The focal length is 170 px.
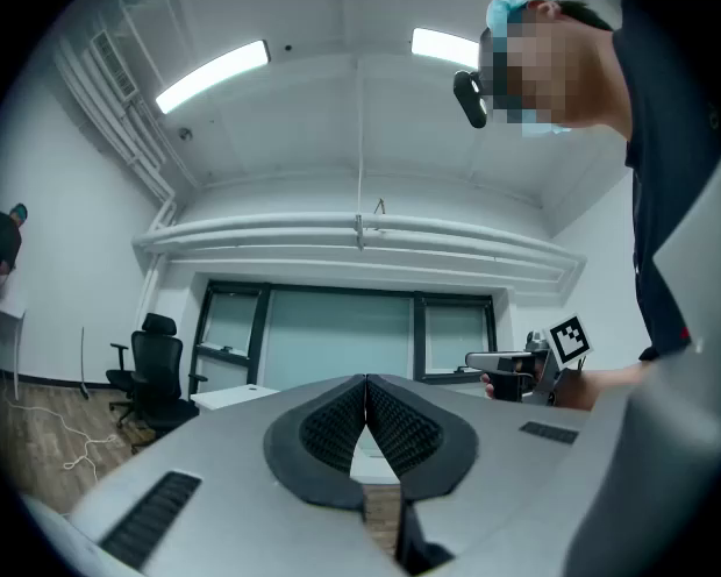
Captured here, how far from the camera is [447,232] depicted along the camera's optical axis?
1208 mm

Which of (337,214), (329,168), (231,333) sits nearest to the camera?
(337,214)

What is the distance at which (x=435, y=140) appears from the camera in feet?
5.11

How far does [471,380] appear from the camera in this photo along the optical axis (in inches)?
60.90

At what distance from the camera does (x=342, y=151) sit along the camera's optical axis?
180.7cm

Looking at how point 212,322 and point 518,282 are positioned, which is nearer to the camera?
point 518,282

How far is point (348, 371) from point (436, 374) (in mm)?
900

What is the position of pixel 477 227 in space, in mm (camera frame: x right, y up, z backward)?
(915, 481, -1181)

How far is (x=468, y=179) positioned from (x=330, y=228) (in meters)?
2.06

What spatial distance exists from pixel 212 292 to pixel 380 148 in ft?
9.20

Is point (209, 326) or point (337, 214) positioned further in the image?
point (209, 326)

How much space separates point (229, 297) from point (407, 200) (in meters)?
2.50

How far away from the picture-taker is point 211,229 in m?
1.27

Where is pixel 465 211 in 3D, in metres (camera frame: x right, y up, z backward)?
(1.275, 0.944, -1.836)

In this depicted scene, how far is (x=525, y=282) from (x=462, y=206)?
1.18m

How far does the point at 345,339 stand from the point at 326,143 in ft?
7.42

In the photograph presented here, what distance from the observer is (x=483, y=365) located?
23.4 centimetres

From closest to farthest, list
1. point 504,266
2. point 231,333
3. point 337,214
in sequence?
point 337,214 < point 504,266 < point 231,333

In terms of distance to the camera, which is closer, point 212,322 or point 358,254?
point 358,254

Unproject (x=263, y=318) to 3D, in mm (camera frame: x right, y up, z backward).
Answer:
(-1087, -333, -1814)

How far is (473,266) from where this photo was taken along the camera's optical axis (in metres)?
1.61

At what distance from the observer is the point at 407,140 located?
161.8cm

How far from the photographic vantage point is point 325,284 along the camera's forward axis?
72.62 inches
